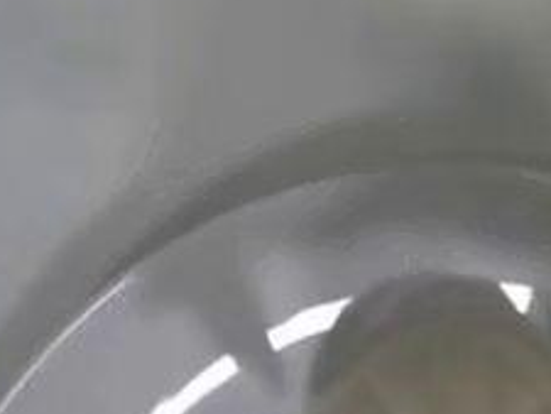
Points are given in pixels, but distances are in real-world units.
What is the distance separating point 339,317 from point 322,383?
0.022m

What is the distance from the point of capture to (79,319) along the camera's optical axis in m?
0.232

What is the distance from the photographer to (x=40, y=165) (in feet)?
0.867

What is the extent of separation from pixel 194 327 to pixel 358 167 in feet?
0.231

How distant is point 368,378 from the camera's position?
243 mm

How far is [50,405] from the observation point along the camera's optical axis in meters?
0.235

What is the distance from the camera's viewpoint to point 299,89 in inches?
10.20

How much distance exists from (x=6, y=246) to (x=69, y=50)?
6.3cm

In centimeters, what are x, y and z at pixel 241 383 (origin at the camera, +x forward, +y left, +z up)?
(24.3, 0.9, -5.2)

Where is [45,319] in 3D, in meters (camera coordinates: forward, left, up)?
(0.261, 0.069, -0.035)

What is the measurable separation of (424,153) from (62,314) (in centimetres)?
12.2

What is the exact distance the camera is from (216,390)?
9.56 inches

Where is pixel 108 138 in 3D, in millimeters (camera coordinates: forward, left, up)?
(263, 50, 21)

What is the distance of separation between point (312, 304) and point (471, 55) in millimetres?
94

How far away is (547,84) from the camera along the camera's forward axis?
9.97 inches

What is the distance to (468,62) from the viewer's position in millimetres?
255

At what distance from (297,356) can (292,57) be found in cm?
9.3

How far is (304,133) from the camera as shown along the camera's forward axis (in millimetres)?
258
